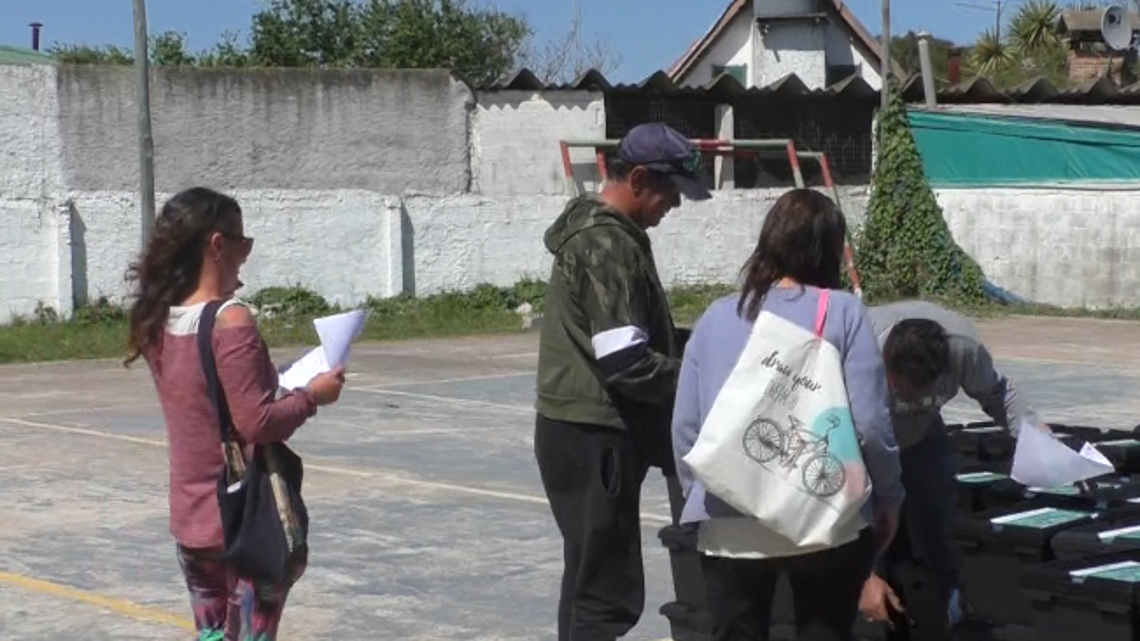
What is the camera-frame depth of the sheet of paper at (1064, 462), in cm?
546.5
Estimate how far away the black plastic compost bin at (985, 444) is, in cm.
652.3
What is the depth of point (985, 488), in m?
5.92
